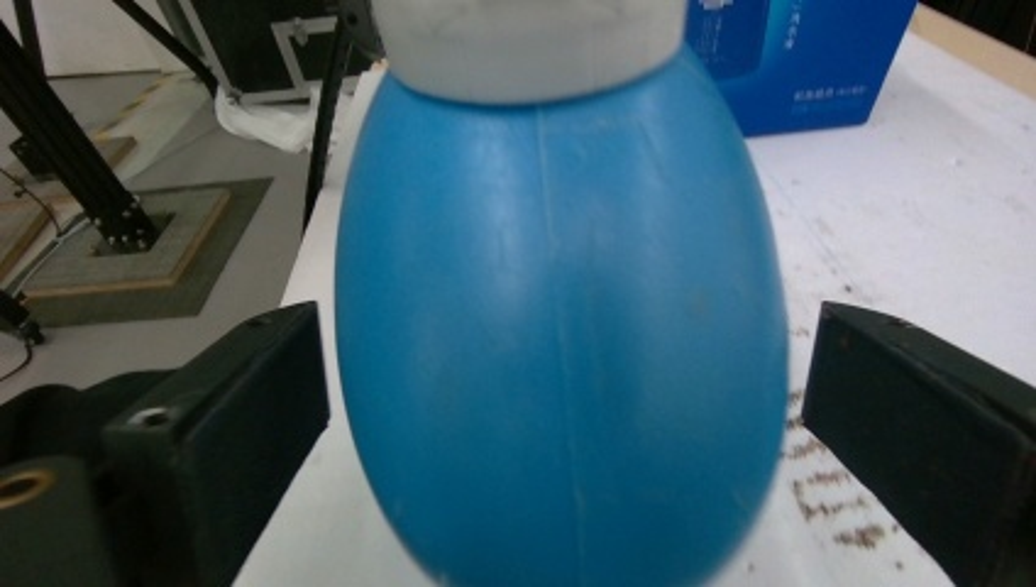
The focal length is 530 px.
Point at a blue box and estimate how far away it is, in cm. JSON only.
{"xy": [797, 55], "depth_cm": 32.6}
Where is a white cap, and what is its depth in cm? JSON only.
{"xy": [487, 52], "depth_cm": 4.5}
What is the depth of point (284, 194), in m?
1.596
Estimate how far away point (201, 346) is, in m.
1.190
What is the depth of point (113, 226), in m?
1.399
